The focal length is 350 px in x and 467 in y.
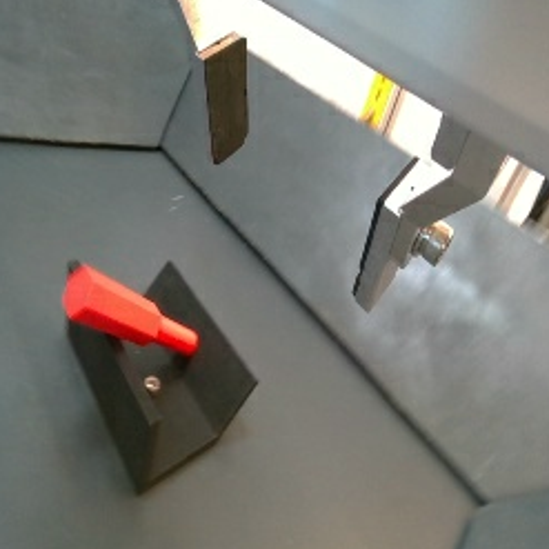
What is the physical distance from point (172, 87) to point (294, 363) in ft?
1.437

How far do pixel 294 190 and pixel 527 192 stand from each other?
279mm

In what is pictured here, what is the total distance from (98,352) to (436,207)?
20.4 centimetres

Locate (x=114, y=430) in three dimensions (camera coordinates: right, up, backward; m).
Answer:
(-0.100, -0.073, -0.214)

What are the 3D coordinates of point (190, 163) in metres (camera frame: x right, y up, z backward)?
(-0.130, 0.128, -0.532)

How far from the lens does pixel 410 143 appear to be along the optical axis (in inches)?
20.05

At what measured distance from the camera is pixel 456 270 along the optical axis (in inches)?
14.56

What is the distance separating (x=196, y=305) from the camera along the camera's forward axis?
0.914 feet

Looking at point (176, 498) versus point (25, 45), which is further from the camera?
point (25, 45)

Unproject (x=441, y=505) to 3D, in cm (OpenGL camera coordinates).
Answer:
(13.4, -14.0, -27.9)

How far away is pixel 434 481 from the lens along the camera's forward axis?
29.4 cm

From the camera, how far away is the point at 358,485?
10.39 inches

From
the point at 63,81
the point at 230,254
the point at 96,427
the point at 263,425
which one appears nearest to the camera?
the point at 96,427

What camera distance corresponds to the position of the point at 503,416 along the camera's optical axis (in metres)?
0.311

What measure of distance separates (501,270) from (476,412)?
11.7cm

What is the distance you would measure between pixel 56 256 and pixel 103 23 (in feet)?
1.087

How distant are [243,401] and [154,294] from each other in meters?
0.111

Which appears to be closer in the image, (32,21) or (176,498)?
(176,498)

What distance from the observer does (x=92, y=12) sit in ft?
1.620

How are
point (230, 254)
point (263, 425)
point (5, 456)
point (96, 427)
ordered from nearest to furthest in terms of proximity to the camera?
point (5, 456), point (96, 427), point (263, 425), point (230, 254)

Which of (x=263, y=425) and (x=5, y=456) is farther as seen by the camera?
(x=263, y=425)

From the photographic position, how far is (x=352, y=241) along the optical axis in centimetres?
41.3

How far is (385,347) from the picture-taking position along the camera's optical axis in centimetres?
35.9
